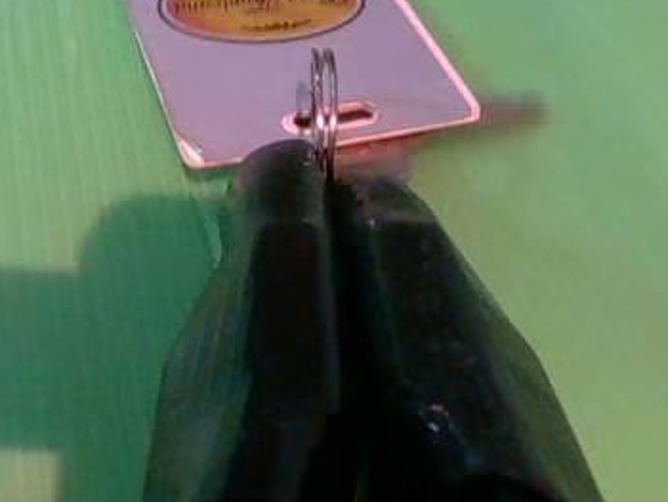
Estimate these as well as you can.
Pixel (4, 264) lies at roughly 4.5 inches from the camera.
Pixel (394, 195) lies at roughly 3.1 inches from the camera.
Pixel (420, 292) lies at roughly 2.7 inches from the camera.
